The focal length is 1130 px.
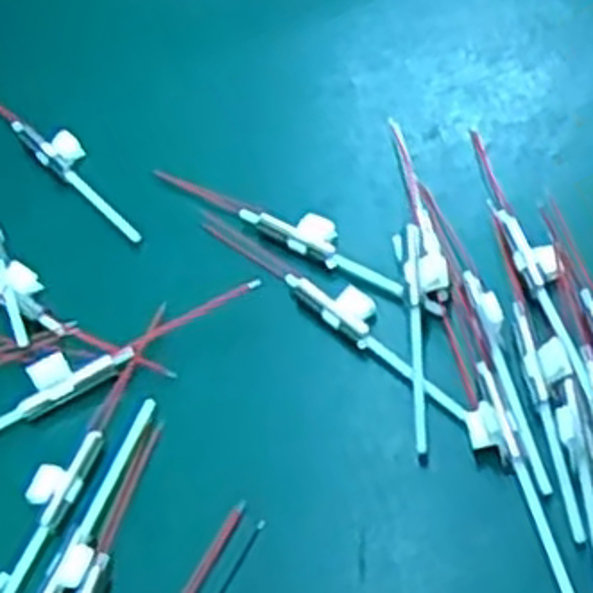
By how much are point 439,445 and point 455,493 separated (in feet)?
0.039

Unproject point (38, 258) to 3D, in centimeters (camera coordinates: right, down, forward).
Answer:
(-6.5, -0.9, 29.1)

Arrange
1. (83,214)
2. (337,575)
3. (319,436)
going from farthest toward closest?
(83,214) > (319,436) > (337,575)

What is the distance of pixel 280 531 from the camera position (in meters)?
0.234

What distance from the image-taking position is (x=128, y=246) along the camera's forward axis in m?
0.292

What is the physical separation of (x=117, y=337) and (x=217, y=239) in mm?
36

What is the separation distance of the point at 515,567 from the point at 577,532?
15mm

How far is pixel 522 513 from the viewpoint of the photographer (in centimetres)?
23.1

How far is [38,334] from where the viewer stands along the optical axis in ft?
0.911

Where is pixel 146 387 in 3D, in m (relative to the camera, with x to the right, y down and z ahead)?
(-0.034, 0.021, 0.262)

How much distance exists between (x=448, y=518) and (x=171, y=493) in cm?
6.0

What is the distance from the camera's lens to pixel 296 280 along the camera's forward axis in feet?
0.891

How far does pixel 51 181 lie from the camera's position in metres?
0.310

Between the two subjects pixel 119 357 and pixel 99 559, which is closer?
pixel 99 559

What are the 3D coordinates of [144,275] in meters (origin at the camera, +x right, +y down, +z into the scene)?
(-0.038, -0.005, 0.286)

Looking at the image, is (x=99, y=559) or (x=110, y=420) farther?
(x=110, y=420)

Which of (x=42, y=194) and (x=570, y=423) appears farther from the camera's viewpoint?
(x=42, y=194)

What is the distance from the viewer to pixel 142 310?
0.910 ft

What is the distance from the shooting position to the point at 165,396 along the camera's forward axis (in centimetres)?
26.1

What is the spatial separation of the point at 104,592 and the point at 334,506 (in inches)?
1.98

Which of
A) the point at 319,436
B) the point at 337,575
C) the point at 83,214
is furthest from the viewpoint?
the point at 83,214

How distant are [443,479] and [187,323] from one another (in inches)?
2.80

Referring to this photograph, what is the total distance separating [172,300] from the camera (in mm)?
276
